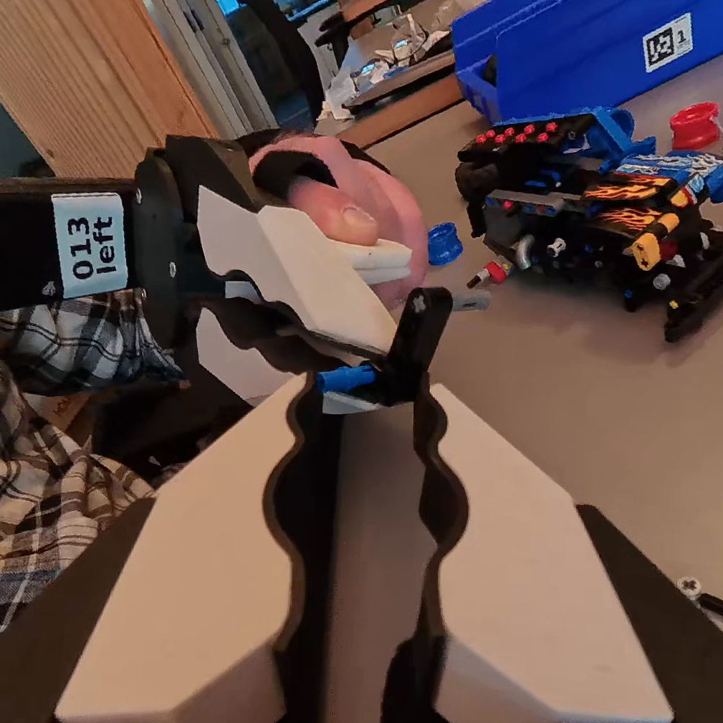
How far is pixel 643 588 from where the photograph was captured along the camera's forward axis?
0.243ft

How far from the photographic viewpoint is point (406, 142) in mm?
809

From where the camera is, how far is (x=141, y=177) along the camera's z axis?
238 mm

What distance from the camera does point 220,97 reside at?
5.24 meters

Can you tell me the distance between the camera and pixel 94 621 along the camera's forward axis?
0.226 ft

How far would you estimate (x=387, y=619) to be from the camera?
0.23 meters

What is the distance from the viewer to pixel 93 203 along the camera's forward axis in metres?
0.24
